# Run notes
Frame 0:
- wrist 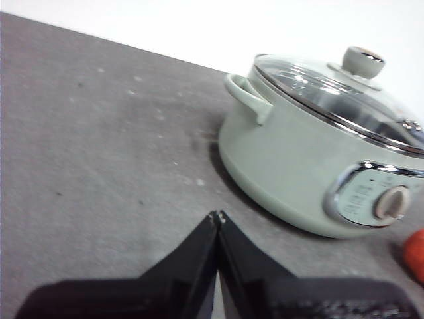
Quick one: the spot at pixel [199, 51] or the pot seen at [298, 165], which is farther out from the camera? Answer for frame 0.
The spot at pixel [199, 51].
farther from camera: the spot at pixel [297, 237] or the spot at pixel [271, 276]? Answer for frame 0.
The spot at pixel [297, 237].
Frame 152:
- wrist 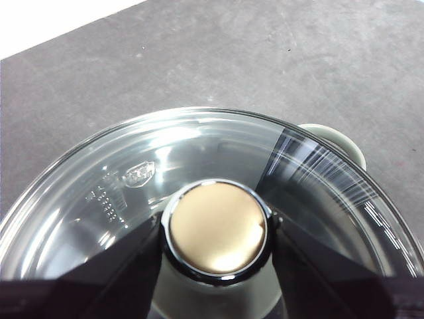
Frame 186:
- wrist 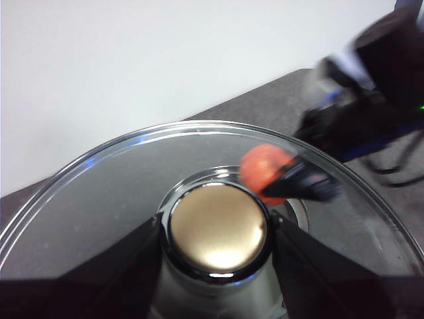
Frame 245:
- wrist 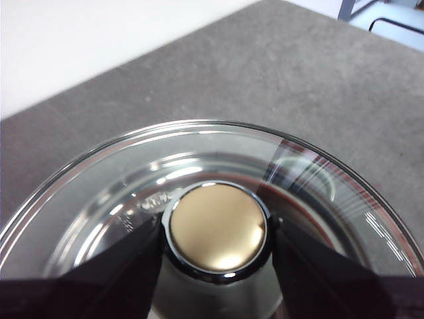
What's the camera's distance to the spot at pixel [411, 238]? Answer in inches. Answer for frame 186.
About 7.3 inches.
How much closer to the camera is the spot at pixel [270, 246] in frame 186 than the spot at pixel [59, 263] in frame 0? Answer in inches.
4.6 inches.
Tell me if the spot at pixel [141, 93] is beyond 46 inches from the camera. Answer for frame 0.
No.
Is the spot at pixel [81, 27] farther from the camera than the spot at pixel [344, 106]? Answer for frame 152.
Yes.
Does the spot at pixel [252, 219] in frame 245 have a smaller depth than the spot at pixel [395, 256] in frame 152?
Yes.
